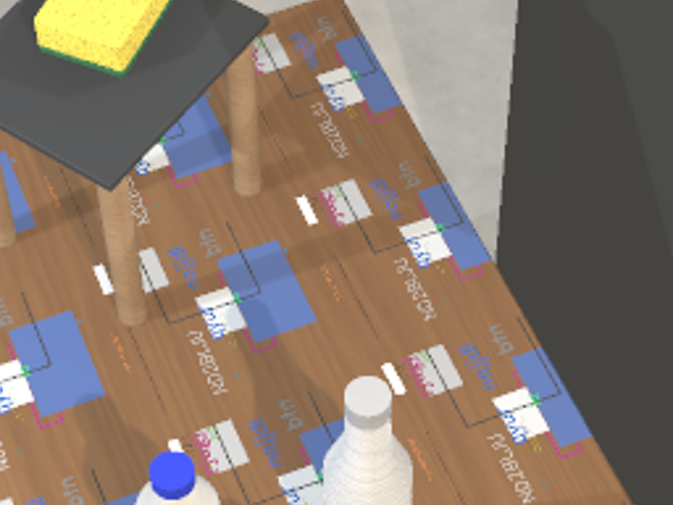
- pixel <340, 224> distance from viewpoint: 1.69 meters
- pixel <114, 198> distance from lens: 1.50 meters
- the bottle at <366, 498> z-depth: 1.38 meters
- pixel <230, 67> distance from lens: 1.58 meters
